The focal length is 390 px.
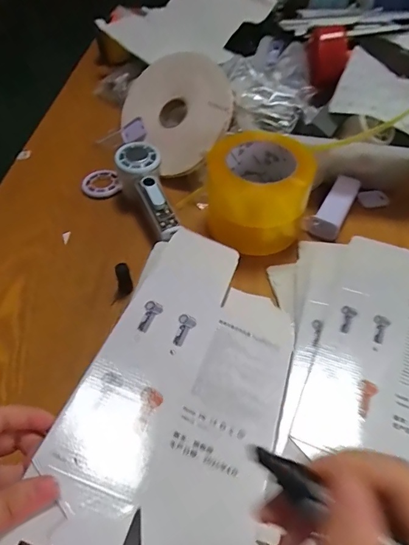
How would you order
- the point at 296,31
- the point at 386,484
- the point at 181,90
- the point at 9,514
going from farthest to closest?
the point at 296,31, the point at 181,90, the point at 9,514, the point at 386,484

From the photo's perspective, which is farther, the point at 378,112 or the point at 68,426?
the point at 378,112

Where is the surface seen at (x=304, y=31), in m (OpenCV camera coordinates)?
(0.148, -0.359, 0.576)

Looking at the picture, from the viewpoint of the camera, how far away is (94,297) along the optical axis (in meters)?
0.41

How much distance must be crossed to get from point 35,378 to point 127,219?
0.21 meters

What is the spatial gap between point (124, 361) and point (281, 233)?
9.91 inches

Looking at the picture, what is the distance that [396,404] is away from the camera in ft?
1.03

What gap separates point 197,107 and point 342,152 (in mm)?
190

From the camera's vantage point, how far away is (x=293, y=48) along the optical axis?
586mm

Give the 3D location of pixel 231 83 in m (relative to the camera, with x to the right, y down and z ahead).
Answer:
(0.036, -0.255, 0.521)

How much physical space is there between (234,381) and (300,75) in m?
0.43

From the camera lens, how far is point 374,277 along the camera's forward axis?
0.40m

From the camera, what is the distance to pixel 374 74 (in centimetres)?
50.8

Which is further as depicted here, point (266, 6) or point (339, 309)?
point (266, 6)

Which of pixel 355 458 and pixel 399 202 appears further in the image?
pixel 399 202

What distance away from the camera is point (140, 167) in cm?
47.3

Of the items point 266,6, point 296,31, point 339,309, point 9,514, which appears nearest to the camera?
point 9,514

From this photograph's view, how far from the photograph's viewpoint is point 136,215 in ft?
1.60

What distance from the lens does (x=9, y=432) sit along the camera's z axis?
241 millimetres

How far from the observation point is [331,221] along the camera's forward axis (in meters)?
0.47

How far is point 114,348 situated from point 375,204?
0.40 meters

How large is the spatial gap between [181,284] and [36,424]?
0.15 metres

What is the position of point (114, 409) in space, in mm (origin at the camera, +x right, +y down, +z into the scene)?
(-59, 89, 252)
